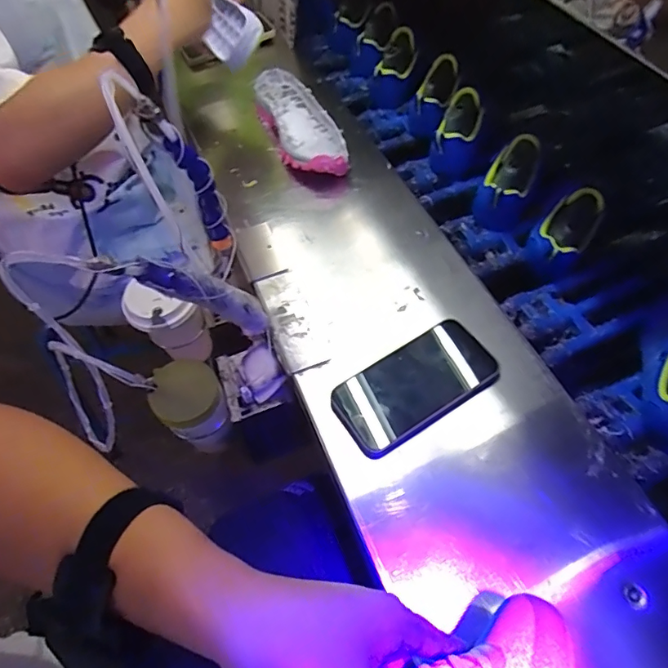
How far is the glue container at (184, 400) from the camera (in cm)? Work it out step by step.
Endpoints: (199, 361), (199, 450)
Actual size ~ 10.4 cm
Apparent size = 450 - 361 = 89 px
Focal length ~ 480 px
Depth = focal length * actual size / apparent size = 480 * 10.4 / 89 = 56.1 cm
